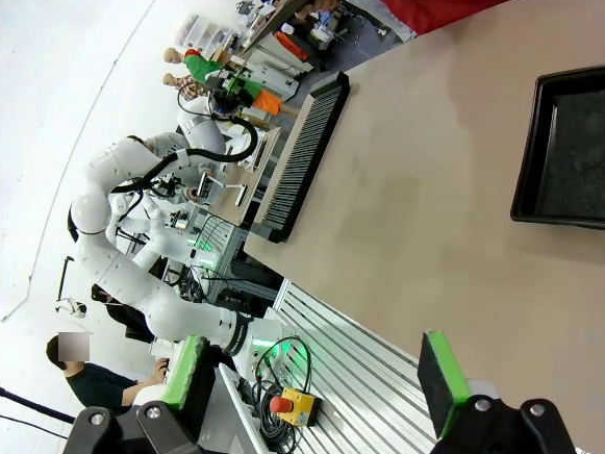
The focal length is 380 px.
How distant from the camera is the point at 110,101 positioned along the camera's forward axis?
448.3 cm

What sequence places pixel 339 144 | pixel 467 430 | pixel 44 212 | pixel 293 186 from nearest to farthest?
pixel 467 430, pixel 339 144, pixel 293 186, pixel 44 212

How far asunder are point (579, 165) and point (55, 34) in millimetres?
5755

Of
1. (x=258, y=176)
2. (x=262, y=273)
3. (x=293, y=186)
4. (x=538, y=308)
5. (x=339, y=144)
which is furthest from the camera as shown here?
(x=262, y=273)

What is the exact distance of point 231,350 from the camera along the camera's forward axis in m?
1.018

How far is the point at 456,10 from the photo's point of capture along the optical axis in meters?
0.644

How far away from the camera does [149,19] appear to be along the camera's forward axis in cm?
439.7

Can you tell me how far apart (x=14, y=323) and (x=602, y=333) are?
5267 millimetres

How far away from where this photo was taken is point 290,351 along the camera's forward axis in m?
0.996

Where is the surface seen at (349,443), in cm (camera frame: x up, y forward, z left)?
(-43.3, 66.4, -9.4)

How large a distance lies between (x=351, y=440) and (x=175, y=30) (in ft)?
17.776

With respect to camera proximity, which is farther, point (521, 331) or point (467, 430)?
point (521, 331)

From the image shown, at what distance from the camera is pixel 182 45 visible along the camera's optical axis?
182.64 inches

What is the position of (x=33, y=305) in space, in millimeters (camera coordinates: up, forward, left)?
(-1116, 4380, 3903)

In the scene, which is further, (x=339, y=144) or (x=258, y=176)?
(x=258, y=176)

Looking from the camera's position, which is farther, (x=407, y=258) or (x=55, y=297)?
(x=55, y=297)

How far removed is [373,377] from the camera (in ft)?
2.277

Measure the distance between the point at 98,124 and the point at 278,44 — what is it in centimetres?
263.7

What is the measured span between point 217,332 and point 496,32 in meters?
0.956

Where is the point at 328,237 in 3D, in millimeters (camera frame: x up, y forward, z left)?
(-22, 757, -53)

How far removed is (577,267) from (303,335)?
30.70 inches

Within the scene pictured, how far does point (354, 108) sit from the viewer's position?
87.9 cm

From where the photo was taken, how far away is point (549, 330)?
0.298 m
